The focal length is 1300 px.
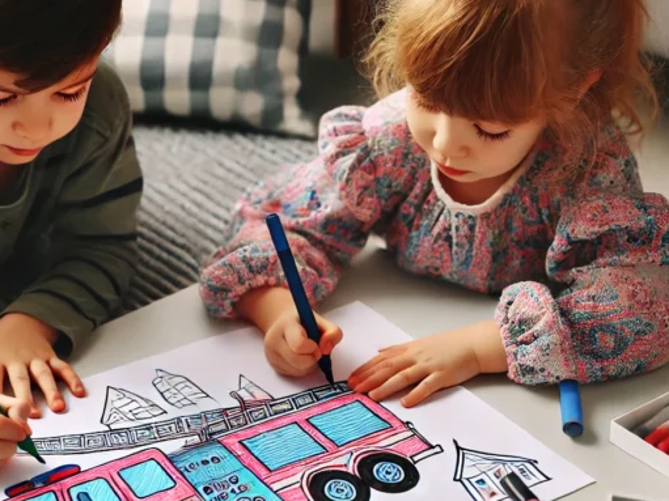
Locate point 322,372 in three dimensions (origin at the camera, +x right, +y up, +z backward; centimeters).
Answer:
(-1, -9, -92)

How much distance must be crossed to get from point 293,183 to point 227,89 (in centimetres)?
42

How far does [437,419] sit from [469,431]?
0.9 inches

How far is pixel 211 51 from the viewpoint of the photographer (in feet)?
4.77

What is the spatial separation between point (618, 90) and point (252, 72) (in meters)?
0.61

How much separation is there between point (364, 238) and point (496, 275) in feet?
0.36

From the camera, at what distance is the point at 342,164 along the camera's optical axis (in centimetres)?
102

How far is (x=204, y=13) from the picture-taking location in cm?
147

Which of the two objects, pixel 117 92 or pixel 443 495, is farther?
pixel 117 92

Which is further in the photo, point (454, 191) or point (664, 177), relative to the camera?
point (664, 177)

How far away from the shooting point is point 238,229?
107cm

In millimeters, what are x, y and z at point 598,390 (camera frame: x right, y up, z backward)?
(183, -97, -912)

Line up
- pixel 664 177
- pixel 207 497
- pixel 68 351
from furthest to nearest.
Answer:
pixel 664 177 > pixel 68 351 > pixel 207 497

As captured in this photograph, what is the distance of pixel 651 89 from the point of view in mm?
944

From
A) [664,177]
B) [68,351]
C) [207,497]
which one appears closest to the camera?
[207,497]

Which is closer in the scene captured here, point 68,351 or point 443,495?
point 443,495

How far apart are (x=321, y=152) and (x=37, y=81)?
0.29m

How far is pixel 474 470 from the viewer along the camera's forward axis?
2.70ft

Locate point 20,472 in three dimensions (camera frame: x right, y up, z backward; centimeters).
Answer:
(-20, -14, -81)

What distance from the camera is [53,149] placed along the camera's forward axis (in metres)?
1.03

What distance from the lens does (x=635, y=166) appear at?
98 cm

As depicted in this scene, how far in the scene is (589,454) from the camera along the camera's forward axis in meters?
0.84

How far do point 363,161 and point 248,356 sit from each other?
0.19m
